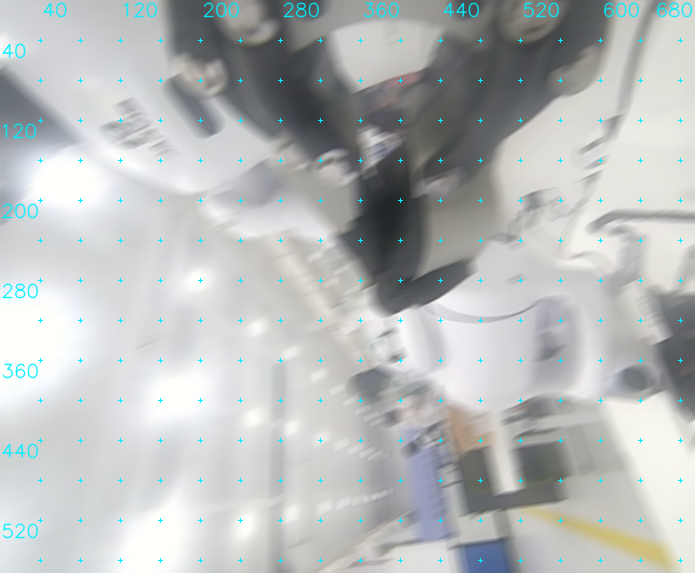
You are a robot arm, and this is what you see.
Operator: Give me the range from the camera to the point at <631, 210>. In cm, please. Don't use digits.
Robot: Forty-three centimetres.
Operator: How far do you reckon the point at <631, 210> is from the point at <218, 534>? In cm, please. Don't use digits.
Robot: Six hundred five centimetres.
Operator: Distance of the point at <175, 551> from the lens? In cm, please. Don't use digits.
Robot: Four hundred sixty-three centimetres.
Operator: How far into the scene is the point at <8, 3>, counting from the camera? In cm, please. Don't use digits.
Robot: Thirty-two centimetres.
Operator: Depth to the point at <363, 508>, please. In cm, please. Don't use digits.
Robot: Seven hundred one centimetres.
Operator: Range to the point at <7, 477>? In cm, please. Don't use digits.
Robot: Three hundred forty-nine centimetres.
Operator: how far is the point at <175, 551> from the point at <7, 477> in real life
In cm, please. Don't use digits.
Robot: Two hundred three centimetres.
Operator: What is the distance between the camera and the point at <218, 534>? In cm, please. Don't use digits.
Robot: Five hundred sixteen centimetres.
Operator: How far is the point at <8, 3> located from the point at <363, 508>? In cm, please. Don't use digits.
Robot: Seven hundred ninety-two centimetres.
